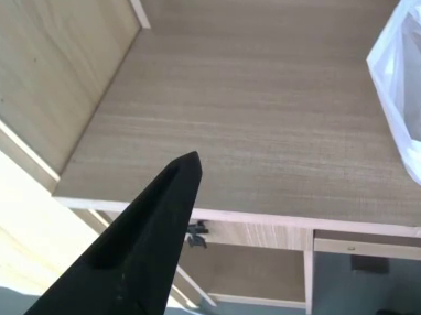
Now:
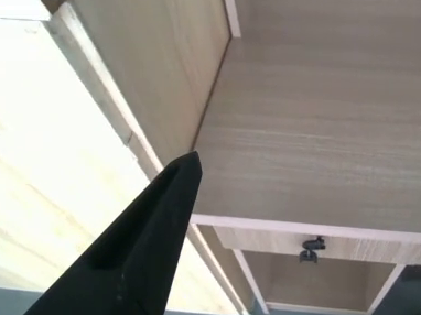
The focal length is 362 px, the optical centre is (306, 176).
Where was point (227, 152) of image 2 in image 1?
[114, 138]
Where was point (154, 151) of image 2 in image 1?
[18, 135]
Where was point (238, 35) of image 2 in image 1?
[147, 26]
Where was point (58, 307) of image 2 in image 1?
on the gripper
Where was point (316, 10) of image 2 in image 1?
[231, 2]
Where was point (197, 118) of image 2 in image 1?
[89, 106]
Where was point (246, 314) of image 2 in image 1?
[192, 306]
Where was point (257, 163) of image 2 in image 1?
[141, 149]
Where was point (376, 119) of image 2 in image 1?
[267, 106]
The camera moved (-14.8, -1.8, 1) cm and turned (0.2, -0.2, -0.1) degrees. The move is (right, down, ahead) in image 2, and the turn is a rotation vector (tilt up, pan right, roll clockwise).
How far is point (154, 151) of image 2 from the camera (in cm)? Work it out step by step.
Same point in image 1: (18, 135)
Lens distortion: too large to triangulate
Depth by eye: about 36.1 cm
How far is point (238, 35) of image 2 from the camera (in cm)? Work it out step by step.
Same point in image 1: (147, 26)
Lens distortion: small
With the camera's turn undone = (147, 26) rotated by (-0.2, 0.2, 0.1) degrees = (149, 27)
Parallax in x = 149 - 238 = -89 px
Pixels from centre = 149 - 306 = -157 px
Depth = (focal length * move right - pixels from centre * move ahead) / parallax = (362 * (-14.8) - (-157) * 1) / (-89) = (-5357.6 - (-157)) / (-89) = -5200.6 / (-89) = 58.4 cm
